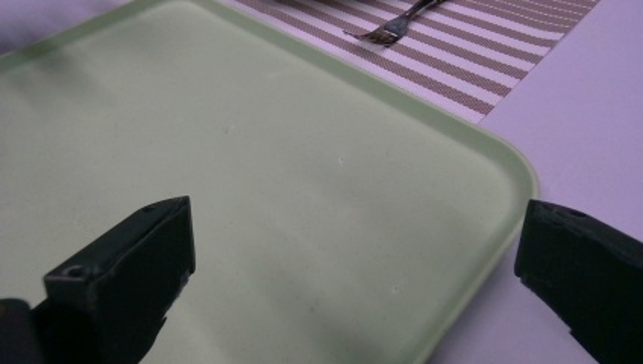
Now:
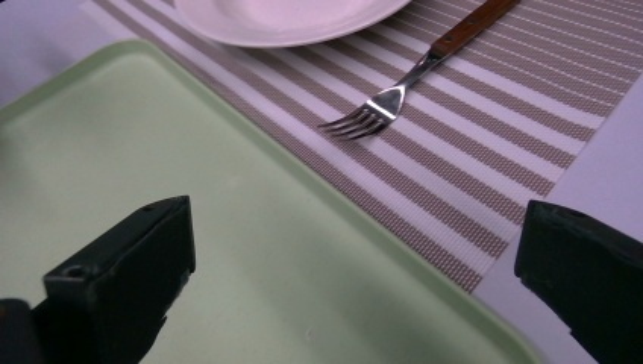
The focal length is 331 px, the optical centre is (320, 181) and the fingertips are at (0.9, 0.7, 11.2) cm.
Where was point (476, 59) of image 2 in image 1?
[464, 3]
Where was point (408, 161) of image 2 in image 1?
[413, 61]
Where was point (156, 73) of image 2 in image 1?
[199, 13]
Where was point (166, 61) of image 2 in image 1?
[207, 4]
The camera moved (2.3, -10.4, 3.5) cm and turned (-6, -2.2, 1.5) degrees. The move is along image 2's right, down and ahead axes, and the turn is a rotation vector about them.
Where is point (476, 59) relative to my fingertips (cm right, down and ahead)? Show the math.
Same point in image 1: (464, 3)
Lens distortion: small
Corrected for the turn = (464, 3) rotated by (6, 2.2, -1.5) degrees = (484, -53)
Parallax in y = -53 - 59 = -112 px
Pixels from centre = -53 - 181 = -234 px
Depth = (focal length · move down - pixels from centre · move ahead) / parallax = (331 · (-10.4) - (-234) · 3.5) / (-112) = (-3442.4 - (-819)) / (-112) = -2623.4 / (-112) = 23.4 cm
Right of the camera = (x - centre x) · depth / focal length = (476 - 320) · 23.4 / 331 = 11.0 cm
Down from the camera = (y - centre y) · depth / focal length = (59 - 181) · 23.4 / 331 = -8.6 cm
From the fingertips = (right, down, depth) - fingertips = (11.0, -8.6, 23.4) - (0.9, 0.7, 11.2) = (10.1, -9.3, 12.2) cm
If I closed now, would that point be between the fingertips? no
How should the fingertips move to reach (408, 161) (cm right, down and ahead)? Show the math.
Same point in image 1: (413, 61)
Lens distortion: small
Corrected for the turn = (413, 61) rotated by (6, 2.2, -1.5) degrees = (428, 16)
Parallax in y = 16 - 161 = -145 px
Pixels from centre = 16 - 181 = -165 px
Depth = (focal length · move down - pixels from centre · move ahead) / parallax = (331 · (-10.4) - (-165) · 3.5) / (-145) = (-3442.4 - (-577.5)) / (-145) = -2864.9 / (-145) = 19.8 cm
Right of the camera = (x - centre x) · depth / focal length = (408 - 320) · 19.8 / 331 = 5.3 cm
Down from the camera = (y - centre y) · depth / focal length = (161 - 181) · 19.8 / 331 = -1.2 cm
From the fingertips = (right, down, depth) - fingertips = (5.3, -1.2, 19.8) - (0.9, 0.7, 11.2) = (4.4, -1.9, 8.6) cm
If I closed now, would that point be between the fingertips? no
